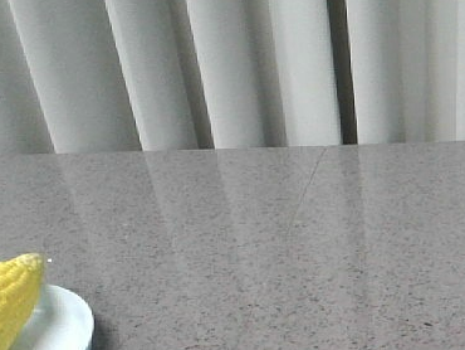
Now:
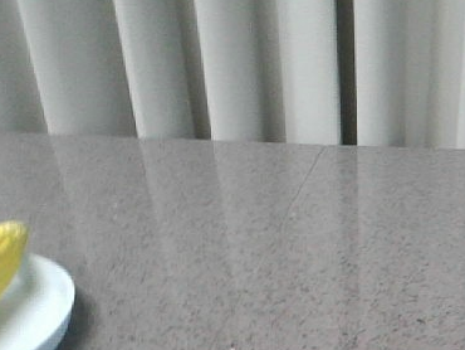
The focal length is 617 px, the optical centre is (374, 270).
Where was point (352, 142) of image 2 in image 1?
[353, 142]
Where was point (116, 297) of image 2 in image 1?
[133, 320]
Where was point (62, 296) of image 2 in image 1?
[81, 324]
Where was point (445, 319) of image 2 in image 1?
[451, 320]
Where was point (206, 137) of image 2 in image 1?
[209, 147]
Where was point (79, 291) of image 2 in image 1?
[98, 317]
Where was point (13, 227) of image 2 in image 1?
[29, 258]
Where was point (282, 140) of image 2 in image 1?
[283, 144]
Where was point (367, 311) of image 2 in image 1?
[375, 318]
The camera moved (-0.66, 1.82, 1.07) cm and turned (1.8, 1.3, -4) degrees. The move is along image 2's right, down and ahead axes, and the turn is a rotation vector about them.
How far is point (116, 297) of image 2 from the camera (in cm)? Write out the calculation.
In image 1: (133, 320)
Lens distortion: small
With the camera's turn undone = (133, 320) rotated by (-1.8, -1.3, 4) degrees = (112, 322)
Disparity in y = 322 - 297 = 25 px
Pixels from centre = 322 - 270 = 52 px
Depth = (focal length * move down - pixels from centre * move ahead) / disparity = (617 * 1.82 - 52 * 1.07) / 25 = (1122.94 - 55.64) / 25 = 1067.3 / 25 = 42.7 cm
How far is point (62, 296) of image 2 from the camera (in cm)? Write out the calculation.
In image 1: (81, 324)
Lens distortion: small
With the camera's turn undone = (81, 324) rotated by (-1.8, -1.3, 4) degrees = (59, 323)
Disparity in y = 323 - 296 = 27 px
Pixels from centre = 323 - 270 = 53 px
Depth = (focal length * move down - pixels from centre * move ahead) / disparity = (617 * 1.82 - 53 * 1.07) / 27 = (1122.94 - 56.71) / 27 = 1066.23 / 27 = 39.5 cm
